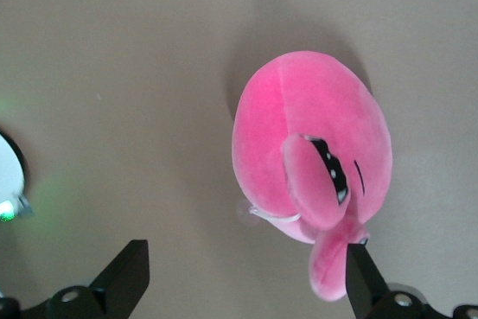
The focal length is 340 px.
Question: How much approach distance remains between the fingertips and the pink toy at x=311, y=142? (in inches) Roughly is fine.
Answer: 2 in

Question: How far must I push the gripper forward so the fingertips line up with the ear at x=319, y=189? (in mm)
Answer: 36 mm

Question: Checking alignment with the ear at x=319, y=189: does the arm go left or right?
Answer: Right

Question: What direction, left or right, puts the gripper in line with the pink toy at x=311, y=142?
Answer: Right

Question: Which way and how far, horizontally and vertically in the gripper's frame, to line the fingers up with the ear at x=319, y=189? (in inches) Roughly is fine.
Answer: Right 2 in; up 1 in

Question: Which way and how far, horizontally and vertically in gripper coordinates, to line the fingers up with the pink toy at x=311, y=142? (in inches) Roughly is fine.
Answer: Right 1 in; up 2 in

